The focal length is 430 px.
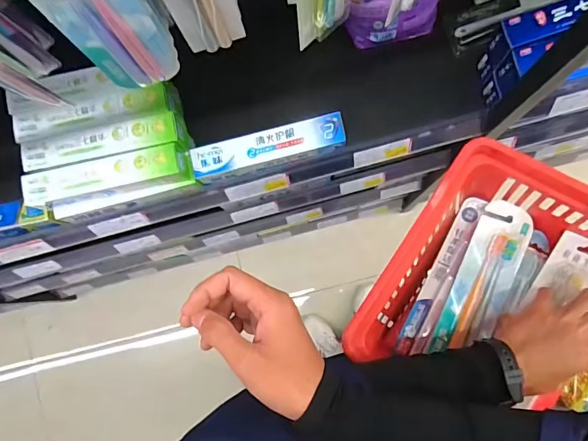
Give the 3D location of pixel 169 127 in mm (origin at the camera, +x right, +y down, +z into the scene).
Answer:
(-174, -127, 608)

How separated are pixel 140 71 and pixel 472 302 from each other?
0.454 m

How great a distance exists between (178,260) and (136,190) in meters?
0.683

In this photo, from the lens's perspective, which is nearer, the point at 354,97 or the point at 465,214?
the point at 465,214

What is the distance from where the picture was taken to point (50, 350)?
1.573 metres

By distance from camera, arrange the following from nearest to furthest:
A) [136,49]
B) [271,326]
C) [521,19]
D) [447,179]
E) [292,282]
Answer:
[271,326], [136,49], [447,179], [521,19], [292,282]

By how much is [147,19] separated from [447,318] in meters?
0.448

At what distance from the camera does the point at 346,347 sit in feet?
1.509

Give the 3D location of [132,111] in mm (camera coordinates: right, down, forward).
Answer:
(-224, -149, 609)

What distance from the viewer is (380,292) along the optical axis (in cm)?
47.7

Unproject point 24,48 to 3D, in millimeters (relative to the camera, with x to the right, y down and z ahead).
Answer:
(-270, -170, 443)

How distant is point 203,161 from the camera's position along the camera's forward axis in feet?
2.112

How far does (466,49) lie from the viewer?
0.688m

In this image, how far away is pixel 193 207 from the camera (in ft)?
2.450

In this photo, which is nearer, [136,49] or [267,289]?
[267,289]

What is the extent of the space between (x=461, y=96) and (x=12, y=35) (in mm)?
609

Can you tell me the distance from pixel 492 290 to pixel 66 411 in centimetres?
149.2

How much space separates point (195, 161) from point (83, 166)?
15.3 centimetres

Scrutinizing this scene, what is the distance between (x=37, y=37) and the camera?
0.475 m

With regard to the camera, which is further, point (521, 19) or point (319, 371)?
point (521, 19)

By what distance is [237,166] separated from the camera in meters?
0.647

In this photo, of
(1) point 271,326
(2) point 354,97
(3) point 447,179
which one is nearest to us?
(1) point 271,326

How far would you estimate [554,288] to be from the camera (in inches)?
19.00
